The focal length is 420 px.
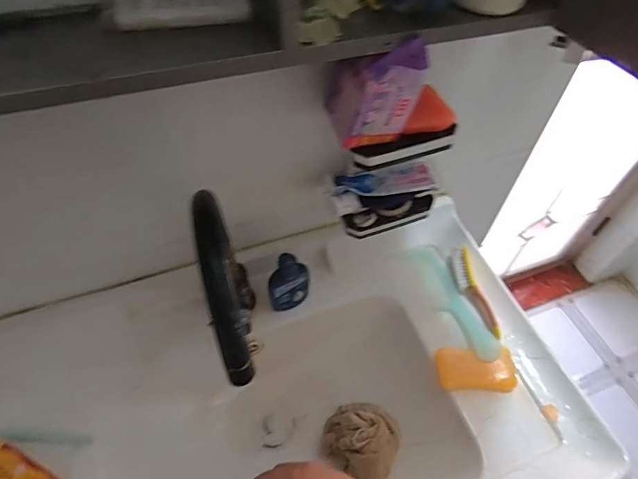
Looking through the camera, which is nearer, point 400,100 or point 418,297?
point 400,100

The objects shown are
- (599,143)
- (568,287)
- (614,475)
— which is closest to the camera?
(614,475)

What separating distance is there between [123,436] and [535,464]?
535 millimetres

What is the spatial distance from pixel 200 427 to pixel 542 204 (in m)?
1.36

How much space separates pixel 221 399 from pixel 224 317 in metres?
0.40

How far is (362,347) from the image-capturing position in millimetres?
683

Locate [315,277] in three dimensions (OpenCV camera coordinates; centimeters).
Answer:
(-0.5, 6.3, 70.5)

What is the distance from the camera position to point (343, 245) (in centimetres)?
69.1

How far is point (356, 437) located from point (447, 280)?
0.28m

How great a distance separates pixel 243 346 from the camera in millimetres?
327

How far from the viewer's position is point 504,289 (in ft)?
2.18

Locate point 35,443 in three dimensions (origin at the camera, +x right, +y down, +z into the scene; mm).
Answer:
(-341, 246, 529)

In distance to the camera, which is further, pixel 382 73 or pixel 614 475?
pixel 614 475

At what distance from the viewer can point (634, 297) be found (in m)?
1.69

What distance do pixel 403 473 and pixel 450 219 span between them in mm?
407

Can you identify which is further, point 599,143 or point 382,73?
point 599,143

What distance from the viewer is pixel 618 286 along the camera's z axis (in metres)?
1.70

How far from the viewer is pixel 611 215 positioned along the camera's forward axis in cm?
149.9

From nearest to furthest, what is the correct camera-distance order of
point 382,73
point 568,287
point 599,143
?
1. point 382,73
2. point 599,143
3. point 568,287

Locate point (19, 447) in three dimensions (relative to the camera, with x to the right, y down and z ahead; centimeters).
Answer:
(-35.7, 24.7, 52.3)

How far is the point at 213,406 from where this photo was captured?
0.65m

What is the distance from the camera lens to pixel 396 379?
649 millimetres

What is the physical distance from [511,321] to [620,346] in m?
1.27
